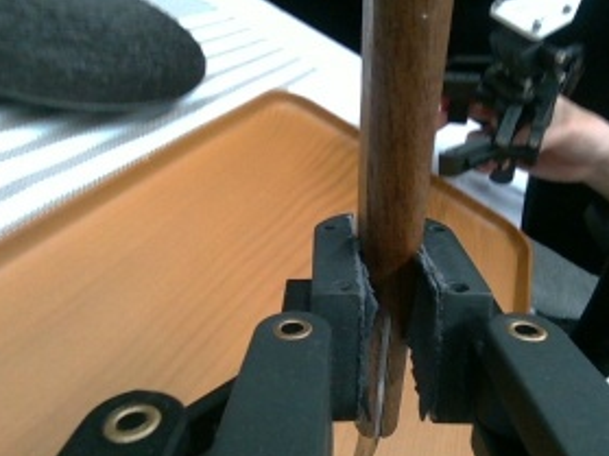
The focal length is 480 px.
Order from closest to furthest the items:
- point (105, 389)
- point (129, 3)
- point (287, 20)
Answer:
point (105, 389)
point (129, 3)
point (287, 20)

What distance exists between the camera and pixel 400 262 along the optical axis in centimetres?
9.1

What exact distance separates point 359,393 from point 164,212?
0.739ft

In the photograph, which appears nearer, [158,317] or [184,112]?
[158,317]

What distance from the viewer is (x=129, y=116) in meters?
0.344

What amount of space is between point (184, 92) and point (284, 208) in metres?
0.116

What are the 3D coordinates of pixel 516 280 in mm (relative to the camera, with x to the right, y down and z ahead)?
(169, 42, 365)

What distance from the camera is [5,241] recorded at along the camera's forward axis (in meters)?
0.225

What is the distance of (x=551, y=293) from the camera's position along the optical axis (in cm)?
141.3

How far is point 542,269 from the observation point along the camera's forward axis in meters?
1.488

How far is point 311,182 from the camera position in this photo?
0.360 metres

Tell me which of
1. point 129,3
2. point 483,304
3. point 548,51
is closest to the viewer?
point 483,304

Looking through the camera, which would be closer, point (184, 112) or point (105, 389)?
point (105, 389)

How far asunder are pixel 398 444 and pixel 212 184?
193mm

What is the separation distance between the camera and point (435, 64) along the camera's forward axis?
2.90 inches

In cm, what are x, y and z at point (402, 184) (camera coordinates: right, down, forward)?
(1.7, -0.8, 8.3)

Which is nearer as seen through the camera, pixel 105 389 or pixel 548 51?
pixel 105 389

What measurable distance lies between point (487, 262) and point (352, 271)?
1.037 ft

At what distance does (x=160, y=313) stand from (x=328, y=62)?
0.409m

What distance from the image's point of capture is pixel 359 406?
0.082 meters

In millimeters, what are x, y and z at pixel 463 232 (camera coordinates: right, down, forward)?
(134, 4, 389)

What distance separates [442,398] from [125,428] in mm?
50

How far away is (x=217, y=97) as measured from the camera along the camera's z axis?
40.8cm
